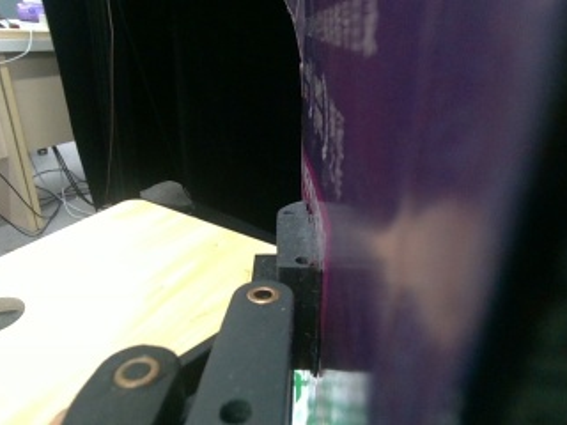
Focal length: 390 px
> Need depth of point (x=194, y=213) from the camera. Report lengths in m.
1.67
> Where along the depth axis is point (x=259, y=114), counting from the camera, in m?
1.35
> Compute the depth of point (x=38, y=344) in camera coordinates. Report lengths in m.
0.32
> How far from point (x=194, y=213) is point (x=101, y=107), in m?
0.56
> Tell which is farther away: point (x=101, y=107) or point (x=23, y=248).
point (x=101, y=107)
